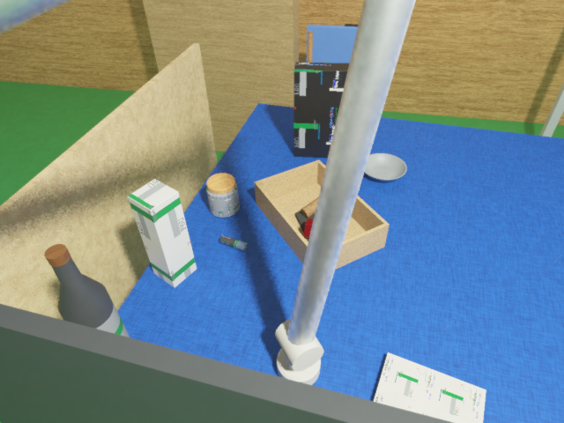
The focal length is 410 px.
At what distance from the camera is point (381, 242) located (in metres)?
0.980

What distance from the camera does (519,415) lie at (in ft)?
2.305

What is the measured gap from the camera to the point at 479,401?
2.313 feet

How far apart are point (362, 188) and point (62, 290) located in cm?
80.2

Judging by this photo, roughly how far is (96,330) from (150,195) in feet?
1.540

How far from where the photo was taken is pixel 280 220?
39.31 inches

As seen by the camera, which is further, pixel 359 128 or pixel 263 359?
pixel 263 359

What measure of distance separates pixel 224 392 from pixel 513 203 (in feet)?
3.426

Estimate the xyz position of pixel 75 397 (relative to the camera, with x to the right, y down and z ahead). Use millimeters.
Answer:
(-222, 200, 442)

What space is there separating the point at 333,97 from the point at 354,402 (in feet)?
3.153

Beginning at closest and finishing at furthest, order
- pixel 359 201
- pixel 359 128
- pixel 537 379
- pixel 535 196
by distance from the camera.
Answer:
pixel 359 128
pixel 537 379
pixel 359 201
pixel 535 196

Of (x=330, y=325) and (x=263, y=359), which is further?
(x=330, y=325)

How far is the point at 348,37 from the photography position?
2262 mm

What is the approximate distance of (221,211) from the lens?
1.069 m

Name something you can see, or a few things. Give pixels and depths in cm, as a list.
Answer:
- bowl (385, 167): 123.3 cm
- book (429, 392): 71.8 cm
- battery (233, 242): 99.3 cm
- jar (222, 195): 103.6 cm

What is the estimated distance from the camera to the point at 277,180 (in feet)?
3.620

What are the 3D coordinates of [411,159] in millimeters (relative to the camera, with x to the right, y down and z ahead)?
(400, -158, 1268)

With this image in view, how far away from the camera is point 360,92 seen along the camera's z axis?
1.373ft
